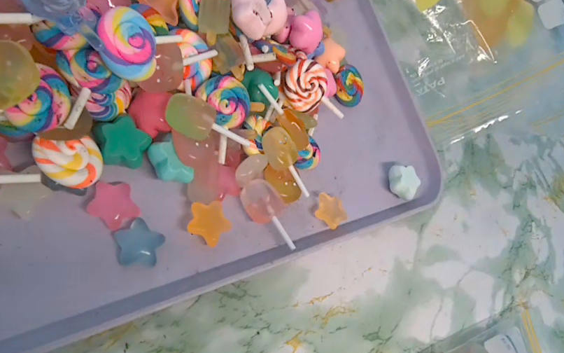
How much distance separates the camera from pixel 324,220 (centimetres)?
28.0 centimetres
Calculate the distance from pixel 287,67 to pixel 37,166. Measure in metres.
0.143 metres
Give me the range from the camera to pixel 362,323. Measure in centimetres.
27.2 centimetres
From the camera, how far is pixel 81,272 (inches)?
8.0 inches
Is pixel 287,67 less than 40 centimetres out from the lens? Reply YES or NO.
YES
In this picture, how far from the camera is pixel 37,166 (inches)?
8.1 inches
